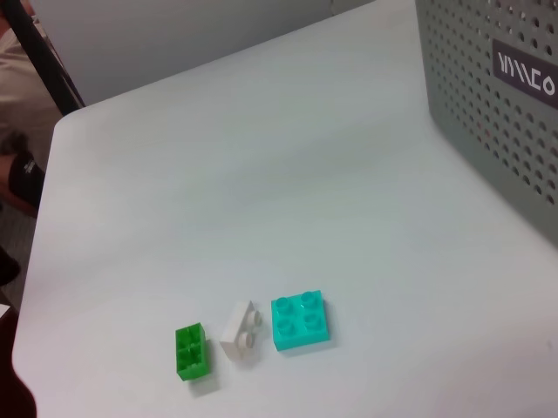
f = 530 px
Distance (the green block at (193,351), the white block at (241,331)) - 3.1 centimeters.
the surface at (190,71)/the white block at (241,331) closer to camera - The white block at (241,331).
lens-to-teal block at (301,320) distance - 31.1 centimeters.
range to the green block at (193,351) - 31.2 centimeters.
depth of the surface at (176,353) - 31.1 centimeters.
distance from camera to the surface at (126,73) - 77.1 centimeters.
